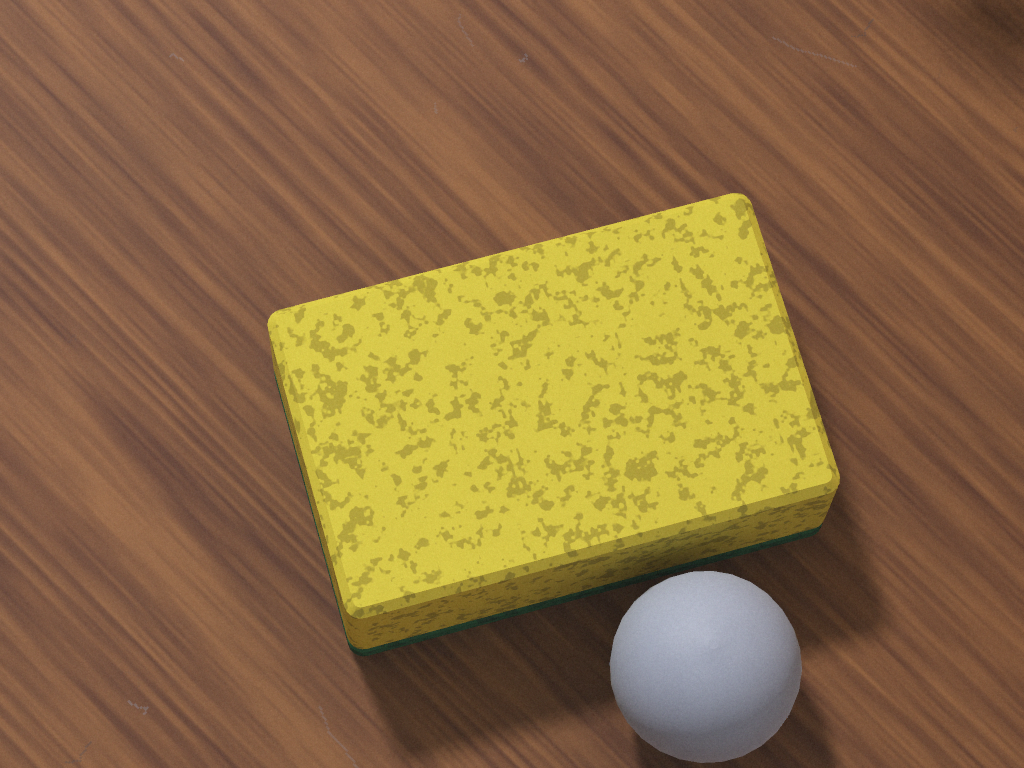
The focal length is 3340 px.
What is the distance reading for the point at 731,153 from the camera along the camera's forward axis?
0.807 meters

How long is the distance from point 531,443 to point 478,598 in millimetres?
37

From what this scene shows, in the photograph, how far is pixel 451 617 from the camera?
29.64 inches

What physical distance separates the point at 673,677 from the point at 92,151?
197 millimetres

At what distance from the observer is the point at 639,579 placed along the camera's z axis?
0.769 m

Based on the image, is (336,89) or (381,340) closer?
(381,340)

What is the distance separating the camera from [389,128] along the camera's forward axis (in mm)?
807

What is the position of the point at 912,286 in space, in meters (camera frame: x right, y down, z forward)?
(0.096, -0.023, 0.797)

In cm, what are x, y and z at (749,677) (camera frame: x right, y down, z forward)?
(5.2, 6.4, 72.6)

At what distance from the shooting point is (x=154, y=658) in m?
0.765

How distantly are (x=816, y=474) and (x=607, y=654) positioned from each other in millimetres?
68

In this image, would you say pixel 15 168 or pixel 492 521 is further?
pixel 15 168

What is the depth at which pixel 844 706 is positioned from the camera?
2.511 feet

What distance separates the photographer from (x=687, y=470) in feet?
2.431

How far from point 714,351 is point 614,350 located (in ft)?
0.074

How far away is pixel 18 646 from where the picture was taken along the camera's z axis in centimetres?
76.5

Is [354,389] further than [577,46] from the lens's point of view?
No
